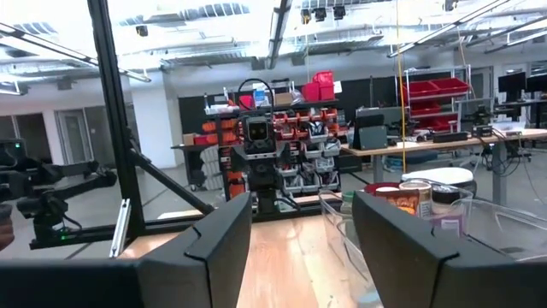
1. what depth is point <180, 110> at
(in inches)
192.0 in.
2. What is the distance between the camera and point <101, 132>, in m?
4.735 m.
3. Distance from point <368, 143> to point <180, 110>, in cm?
354.3 cm.
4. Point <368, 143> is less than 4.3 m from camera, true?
Yes.
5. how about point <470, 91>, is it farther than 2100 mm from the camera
Yes.
